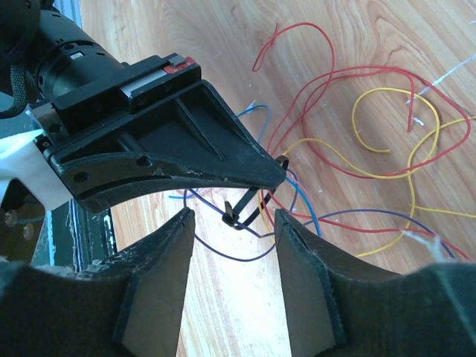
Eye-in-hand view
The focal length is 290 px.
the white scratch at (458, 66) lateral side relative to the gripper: Right.
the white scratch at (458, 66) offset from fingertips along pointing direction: 13.7 cm.
